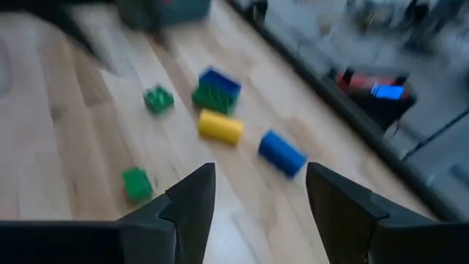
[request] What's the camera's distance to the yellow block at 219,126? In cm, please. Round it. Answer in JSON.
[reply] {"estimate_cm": 33}
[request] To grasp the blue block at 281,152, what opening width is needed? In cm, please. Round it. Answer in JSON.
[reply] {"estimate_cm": 4}
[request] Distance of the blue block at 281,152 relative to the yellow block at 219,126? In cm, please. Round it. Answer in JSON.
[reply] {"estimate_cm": 9}
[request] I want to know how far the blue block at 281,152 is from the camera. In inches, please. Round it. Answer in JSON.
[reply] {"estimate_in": 12}
